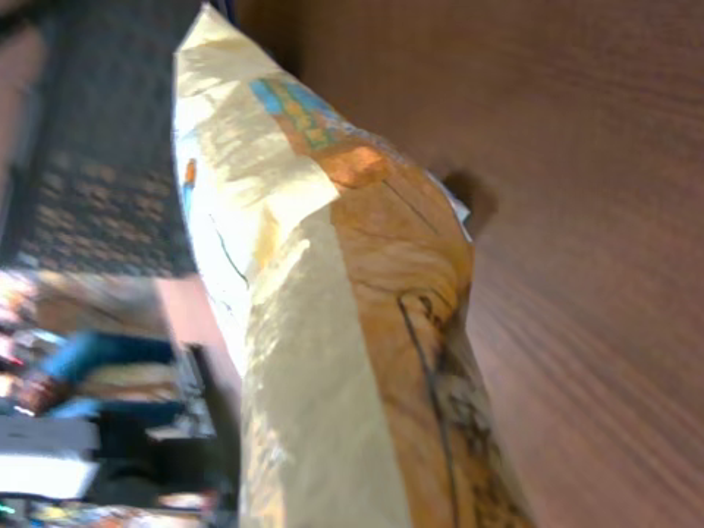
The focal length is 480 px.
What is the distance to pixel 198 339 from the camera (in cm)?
72.9

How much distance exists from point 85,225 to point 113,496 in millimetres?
313

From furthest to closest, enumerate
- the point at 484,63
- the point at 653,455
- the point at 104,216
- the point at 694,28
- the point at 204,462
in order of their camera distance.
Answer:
the point at 104,216
the point at 204,462
the point at 484,63
the point at 694,28
the point at 653,455

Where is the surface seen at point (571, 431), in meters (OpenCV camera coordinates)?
(0.133, 0.102, 0.287)

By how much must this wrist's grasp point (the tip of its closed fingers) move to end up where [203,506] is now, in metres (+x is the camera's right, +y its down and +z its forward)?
(-0.169, 0.241, 0.442)

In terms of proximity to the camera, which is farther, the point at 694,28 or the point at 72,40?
the point at 72,40

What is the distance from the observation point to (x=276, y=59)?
2.417ft

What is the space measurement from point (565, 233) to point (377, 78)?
0.297 meters

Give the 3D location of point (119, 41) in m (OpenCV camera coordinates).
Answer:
(-0.236, -0.226, 0.479)

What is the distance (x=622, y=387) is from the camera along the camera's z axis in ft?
0.888

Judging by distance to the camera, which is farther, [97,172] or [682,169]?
[97,172]

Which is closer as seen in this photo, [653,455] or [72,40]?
[653,455]

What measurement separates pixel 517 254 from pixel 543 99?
120mm

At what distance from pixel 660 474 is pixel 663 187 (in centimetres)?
16.0

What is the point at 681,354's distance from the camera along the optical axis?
25.2cm

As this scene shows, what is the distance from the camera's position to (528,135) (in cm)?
35.6

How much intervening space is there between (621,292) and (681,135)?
0.098m

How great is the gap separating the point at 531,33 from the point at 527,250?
0.178 metres

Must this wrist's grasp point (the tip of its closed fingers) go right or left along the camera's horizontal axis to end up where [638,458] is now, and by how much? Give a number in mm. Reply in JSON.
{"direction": "right", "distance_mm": 156}

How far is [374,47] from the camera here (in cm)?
53.8

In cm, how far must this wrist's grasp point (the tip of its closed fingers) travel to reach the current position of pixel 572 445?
24.3

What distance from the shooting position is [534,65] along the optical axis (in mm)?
366

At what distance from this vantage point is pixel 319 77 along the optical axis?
24.49 inches

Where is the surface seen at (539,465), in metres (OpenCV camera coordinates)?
(0.118, 0.127, 0.298)

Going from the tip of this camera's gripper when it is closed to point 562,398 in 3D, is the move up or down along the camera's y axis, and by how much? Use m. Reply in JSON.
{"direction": "down", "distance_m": 0.049}

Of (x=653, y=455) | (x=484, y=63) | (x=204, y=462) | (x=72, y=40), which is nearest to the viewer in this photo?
(x=653, y=455)

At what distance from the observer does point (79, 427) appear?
1.524 feet
